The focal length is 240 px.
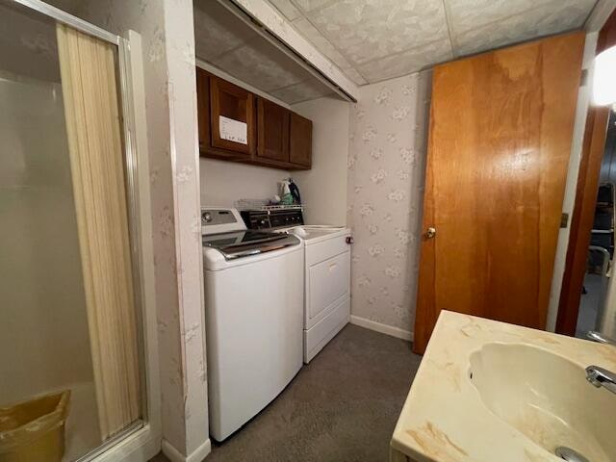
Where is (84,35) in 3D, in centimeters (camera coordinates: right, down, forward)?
(-84, -73, 90)

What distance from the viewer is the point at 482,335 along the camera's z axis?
0.81m

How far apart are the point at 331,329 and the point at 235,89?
192 centimetres

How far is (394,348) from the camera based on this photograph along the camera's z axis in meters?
1.96

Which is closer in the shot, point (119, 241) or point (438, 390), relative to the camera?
point (438, 390)

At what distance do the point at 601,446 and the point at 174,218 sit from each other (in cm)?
142

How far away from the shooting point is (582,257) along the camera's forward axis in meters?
1.34

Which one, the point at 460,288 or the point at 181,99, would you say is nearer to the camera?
the point at 181,99

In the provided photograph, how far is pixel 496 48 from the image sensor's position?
60.9 inches

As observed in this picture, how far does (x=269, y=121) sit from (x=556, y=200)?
1.89 m

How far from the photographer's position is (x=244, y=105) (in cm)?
162

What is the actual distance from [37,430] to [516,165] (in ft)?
8.61

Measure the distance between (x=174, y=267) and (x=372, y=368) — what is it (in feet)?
4.98

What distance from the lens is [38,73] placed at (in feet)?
3.58

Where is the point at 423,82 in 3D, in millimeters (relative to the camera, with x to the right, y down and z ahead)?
(874, -1130, 1829)

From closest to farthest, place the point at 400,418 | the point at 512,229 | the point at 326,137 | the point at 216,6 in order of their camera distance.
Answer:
the point at 400,418 → the point at 216,6 → the point at 512,229 → the point at 326,137

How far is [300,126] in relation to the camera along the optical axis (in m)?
2.17

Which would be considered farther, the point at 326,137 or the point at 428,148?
the point at 326,137

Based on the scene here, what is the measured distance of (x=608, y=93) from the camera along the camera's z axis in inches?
31.0

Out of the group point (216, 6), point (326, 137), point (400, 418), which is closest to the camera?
point (400, 418)

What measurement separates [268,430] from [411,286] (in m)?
1.44

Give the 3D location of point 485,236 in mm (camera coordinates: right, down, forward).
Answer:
(1159, 35, 1571)

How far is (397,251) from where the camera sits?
6.77 feet
